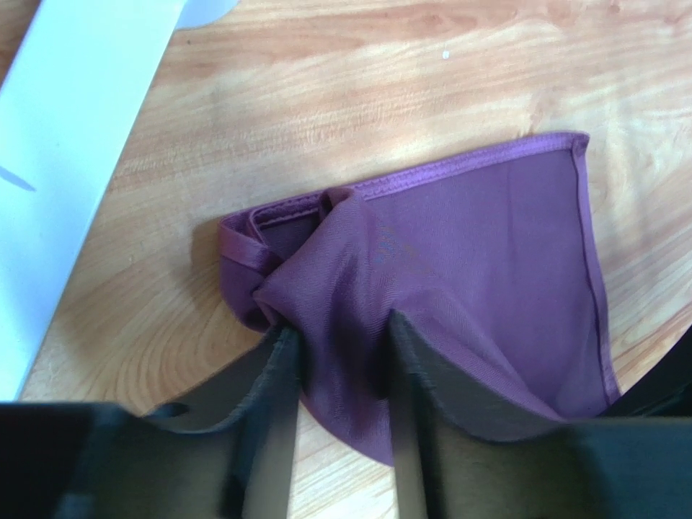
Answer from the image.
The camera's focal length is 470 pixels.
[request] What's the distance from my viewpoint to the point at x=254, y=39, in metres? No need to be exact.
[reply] About 0.16 metres.
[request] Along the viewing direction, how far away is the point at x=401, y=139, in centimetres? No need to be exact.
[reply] 19 centimetres or so.
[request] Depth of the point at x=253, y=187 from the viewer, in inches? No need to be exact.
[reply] The camera is 6 inches from the point at x=253, y=187.
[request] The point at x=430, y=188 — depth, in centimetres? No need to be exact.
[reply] It's roughly 20 centimetres from the lens.
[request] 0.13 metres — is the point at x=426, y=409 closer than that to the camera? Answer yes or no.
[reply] Yes
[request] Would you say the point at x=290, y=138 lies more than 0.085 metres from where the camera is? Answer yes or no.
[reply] Yes
